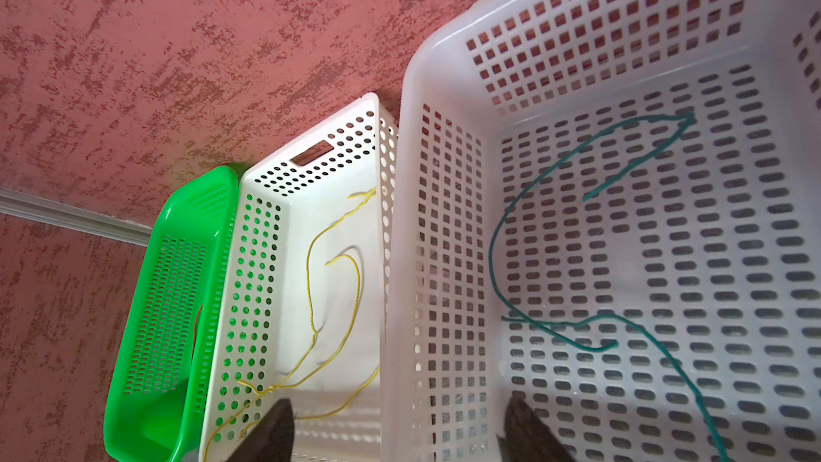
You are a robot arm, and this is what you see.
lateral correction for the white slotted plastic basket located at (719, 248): Right.
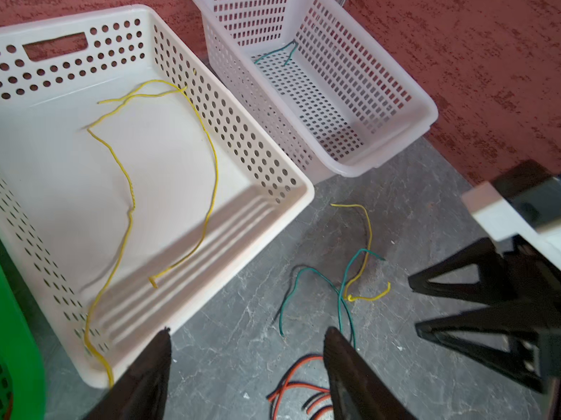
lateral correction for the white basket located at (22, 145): Left.
